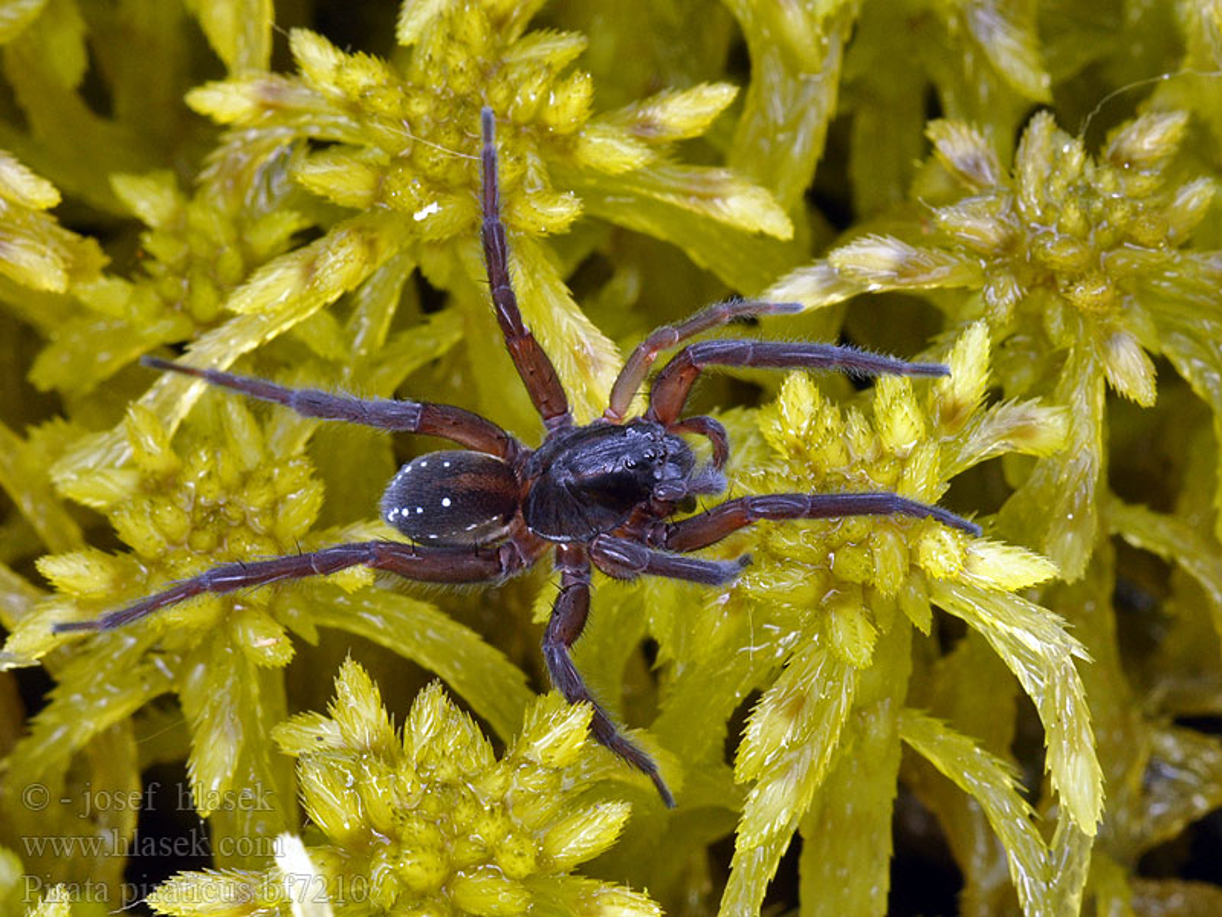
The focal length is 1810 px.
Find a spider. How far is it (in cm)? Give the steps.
Position in the image: (552, 483)
Edge pixels: (55, 628), (941, 369)
Size in pixels = √((941 - 55)² + (628 - 369)²) = 923 px
Actual size ≈ 1.8 cm
Depth = focal length · actual size / size in pixels = 1810 · 1.8 / 923 = 3.5 cm
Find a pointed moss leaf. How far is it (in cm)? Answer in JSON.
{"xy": [1040, 682], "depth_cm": 3.1}
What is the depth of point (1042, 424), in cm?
3.2
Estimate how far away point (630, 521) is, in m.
0.037
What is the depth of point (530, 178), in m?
0.035
